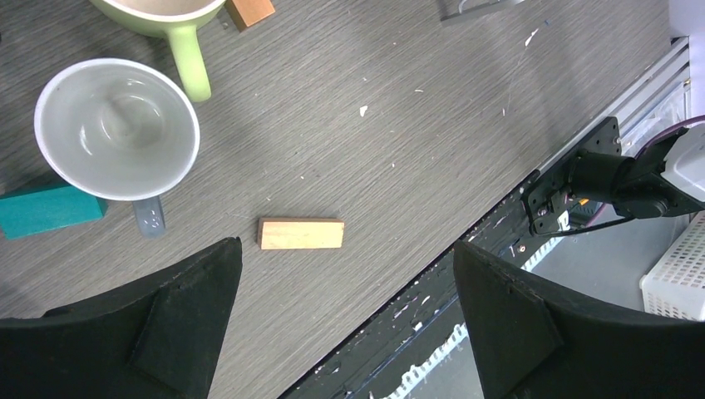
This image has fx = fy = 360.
Q: For this photo, is pixel (581, 345) or pixel (564, 228) closer to the camera?
A: pixel (581, 345)
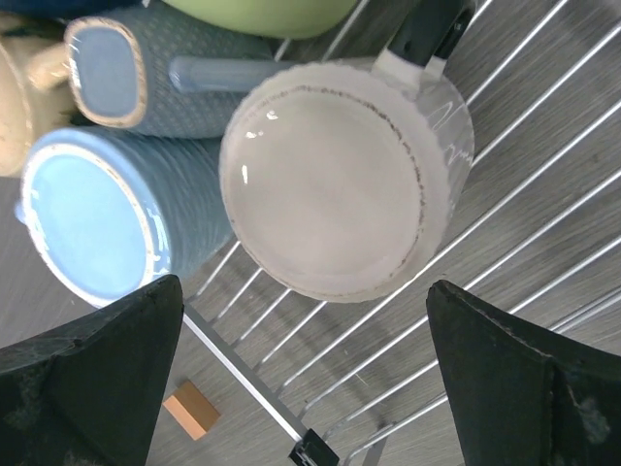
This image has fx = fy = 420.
Q: For this photo, is pixel (133, 279) or pixel (408, 362) closer to the camera?
A: pixel (133, 279)
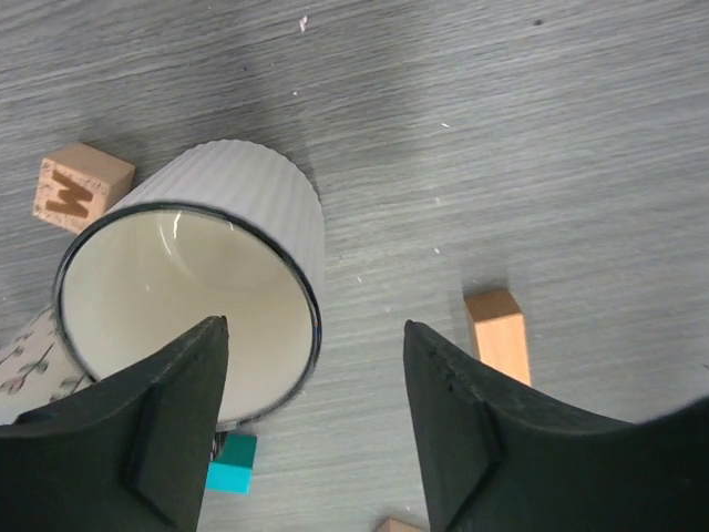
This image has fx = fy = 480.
Q: For this photo, is pixel (653, 61) or pixel (359, 471) closer to the camera?
A: pixel (653, 61)
